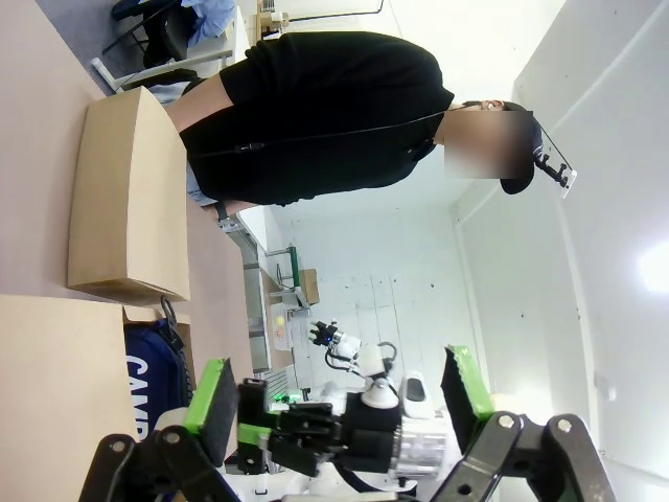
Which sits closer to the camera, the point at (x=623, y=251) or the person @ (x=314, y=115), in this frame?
The person @ (x=314, y=115).
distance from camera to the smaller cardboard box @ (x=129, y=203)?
13.8 inches.
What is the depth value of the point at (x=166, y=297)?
18.1 inches.
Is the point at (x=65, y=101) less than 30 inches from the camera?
Yep.
